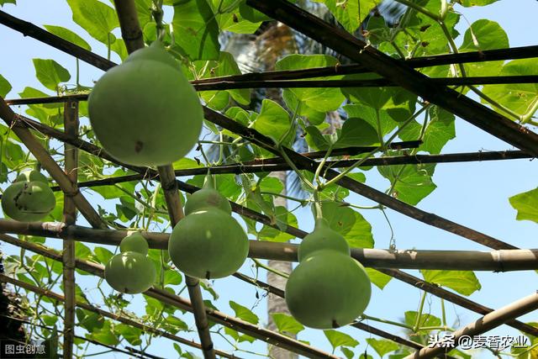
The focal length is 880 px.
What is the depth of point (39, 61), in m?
2.503
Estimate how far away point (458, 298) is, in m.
2.622
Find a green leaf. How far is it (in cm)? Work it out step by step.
Location: (310, 94)
Edge pixels: (292, 55), (326, 111)
Apparent size = √((326 - 292)² + (111 - 55)²) = 66 px
Physical size ≈ 16.0 cm
Distance from the camera = focal length · physical size / apparent size = 880 · 16.0 / 66 = 213.3 cm
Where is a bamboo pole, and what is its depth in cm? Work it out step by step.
Location: (356, 183)
Edge pixels: (204, 110), (514, 246)
Apparent size = √((514 - 204)² + (246 - 110)²) = 339 px
Physical size ≈ 88.4 cm
Distance from the camera = focal length · physical size / apparent size = 880 · 88.4 / 339 = 229.5 cm
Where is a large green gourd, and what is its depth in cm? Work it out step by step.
Location: (145, 109)
Edge pixels: (133, 53), (159, 165)
Apparent size = √((159 - 133)² + (165 - 53)²) = 115 px
Physical size ≈ 18.3 cm
Distance from the camera = focal length · physical size / apparent size = 880 · 18.3 / 115 = 140.0 cm
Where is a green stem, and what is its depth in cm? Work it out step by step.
Location: (375, 150)
Edge pixels: (320, 189), (429, 105)
Apparent size = √((429 - 320)² + (189 - 105)²) = 138 px
Physical size ≈ 31.2 cm
Distance from the camera = focal length · physical size / apparent size = 880 · 31.2 / 138 = 199.0 cm
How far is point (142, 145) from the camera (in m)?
1.394
